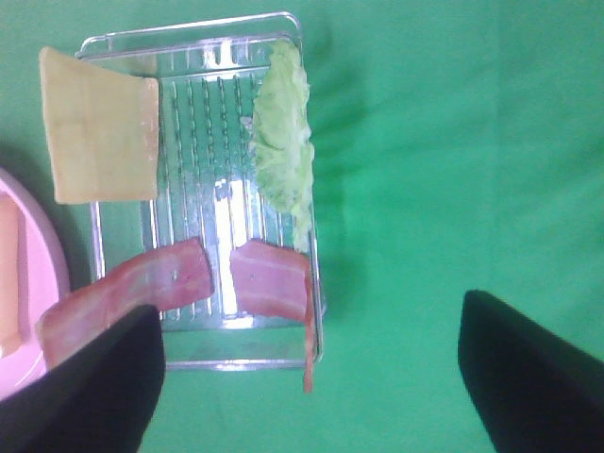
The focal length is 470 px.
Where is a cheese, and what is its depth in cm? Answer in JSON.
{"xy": [101, 112], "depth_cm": 28.0}
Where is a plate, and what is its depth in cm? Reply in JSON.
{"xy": [42, 268], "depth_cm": 33.6}
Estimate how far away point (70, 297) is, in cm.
25.8
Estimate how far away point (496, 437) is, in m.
0.103
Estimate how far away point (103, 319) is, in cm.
28.0
